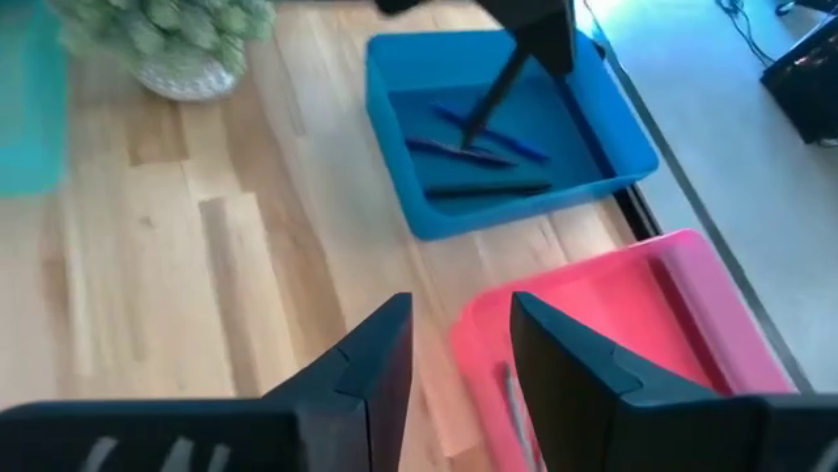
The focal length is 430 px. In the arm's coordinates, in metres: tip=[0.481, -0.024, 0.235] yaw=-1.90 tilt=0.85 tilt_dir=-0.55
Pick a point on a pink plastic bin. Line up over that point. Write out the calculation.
Pink plastic bin: pixel (650, 293)
Where the gripper would land: (363, 399)
Offset right in the picture ≈ 0.283 m
Offset up in the picture ≈ 0.109 m
Picture right, in the arm's axes = (cos(yaw), sin(yaw)) = (cos(-1.90), sin(-1.90)) = (-0.323, -0.946)
Picture up, in the arm's axes = (-sin(yaw), cos(yaw)) = (0.946, -0.323)
Move = offset right × picture right + offset up × picture up = 0.283 × (-0.323, -0.946) + 0.109 × (0.946, -0.323) = (0.012, -0.303) m
New position = tip + move = (0.481, -0.024) + (0.012, -0.303) = (0.493, -0.327) m
Distance to move = √(0.012² + (-0.303)²) = 0.303 m
Lined up to begin with (within 0.02 m)? 0.303 ≥ 0.02, so no
